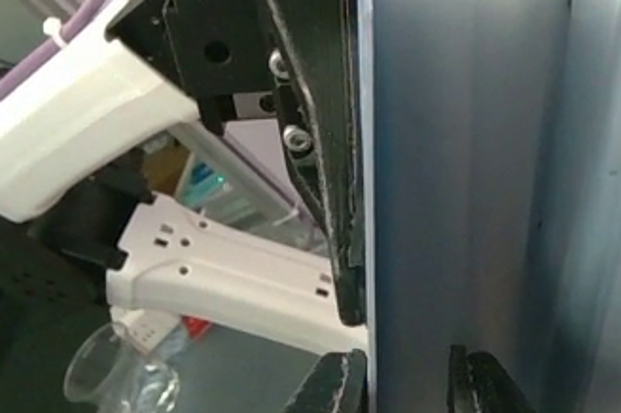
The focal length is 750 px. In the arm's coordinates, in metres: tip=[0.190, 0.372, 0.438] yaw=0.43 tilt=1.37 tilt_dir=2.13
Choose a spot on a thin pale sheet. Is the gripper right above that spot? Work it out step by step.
Thin pale sheet: at (409, 245)
Where the gripper would land: (417, 397)
Offset right in the picture ≈ 0.011 m
Offset up in the picture ≈ 0.007 m
Picture right, in the arm's axes = (cos(yaw), sin(yaw)) = (cos(0.43), sin(0.43)) = (0.909, 0.417)
Picture up, in the arm's axes = (-sin(yaw), cos(yaw)) = (-0.417, 0.909)
Move = offset right * picture right + offset up * picture up = 0.011 * (0.909, 0.417) + 0.007 * (-0.417, 0.909) = (0.007, 0.011) m
Goal = tip + move = (0.190, 0.372) + (0.007, 0.011) = (0.197, 0.383) m
Length of the move = sqrt(0.007^2 + 0.011^2) = 0.013 m
Lined up (within 0.02 m)? 0.013 < 0.02, so yes
